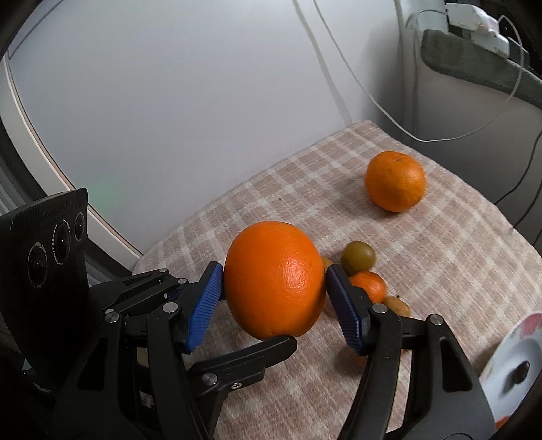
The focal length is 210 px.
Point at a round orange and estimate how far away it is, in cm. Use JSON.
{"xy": [273, 268], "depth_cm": 10.3}
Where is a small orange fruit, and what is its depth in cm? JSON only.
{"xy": [369, 281], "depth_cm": 14.0}
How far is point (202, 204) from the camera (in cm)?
30.6
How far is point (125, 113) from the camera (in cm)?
17.8
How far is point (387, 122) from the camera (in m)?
0.378
